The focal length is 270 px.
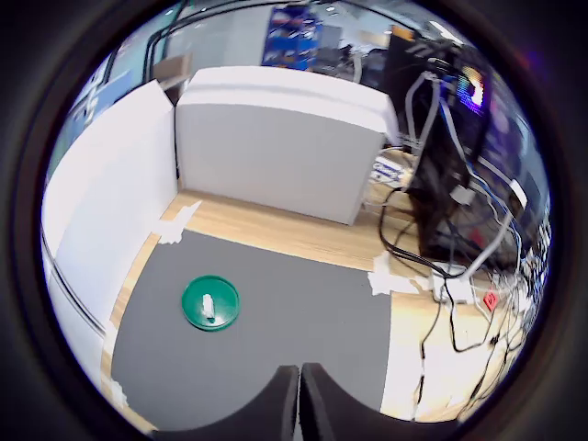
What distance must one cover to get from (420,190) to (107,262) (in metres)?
0.592

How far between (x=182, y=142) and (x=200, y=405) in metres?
0.431

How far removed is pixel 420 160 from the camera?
47.0cm

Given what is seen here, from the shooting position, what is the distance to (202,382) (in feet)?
0.781

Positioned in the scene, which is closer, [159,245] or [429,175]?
[159,245]

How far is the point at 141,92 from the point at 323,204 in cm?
38.4

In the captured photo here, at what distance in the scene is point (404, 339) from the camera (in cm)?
31.3

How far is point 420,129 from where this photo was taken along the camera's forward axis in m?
0.405

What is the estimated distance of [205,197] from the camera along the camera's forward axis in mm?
479

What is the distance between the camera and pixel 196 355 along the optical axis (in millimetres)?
267

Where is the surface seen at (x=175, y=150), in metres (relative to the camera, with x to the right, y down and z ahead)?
(-0.227, -0.145, 0.412)

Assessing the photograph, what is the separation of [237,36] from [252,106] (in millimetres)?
3358

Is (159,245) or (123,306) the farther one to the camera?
(159,245)

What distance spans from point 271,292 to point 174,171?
11.45 inches

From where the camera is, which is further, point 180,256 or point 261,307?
point 180,256

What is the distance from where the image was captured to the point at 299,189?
435 mm

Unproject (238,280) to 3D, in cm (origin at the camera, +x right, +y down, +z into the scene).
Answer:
(-8.3, 7.6, 36.1)

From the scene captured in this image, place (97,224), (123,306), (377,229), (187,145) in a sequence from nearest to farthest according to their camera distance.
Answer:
1. (97,224)
2. (123,306)
3. (187,145)
4. (377,229)

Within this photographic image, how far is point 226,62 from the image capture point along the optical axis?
2.715 m

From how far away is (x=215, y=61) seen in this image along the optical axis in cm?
267.6

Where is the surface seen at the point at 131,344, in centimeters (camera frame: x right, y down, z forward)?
(-24.1, 17.0, 24.4)

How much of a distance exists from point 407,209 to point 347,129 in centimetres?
27.5

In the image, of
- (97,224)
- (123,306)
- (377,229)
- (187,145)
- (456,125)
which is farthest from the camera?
(377,229)
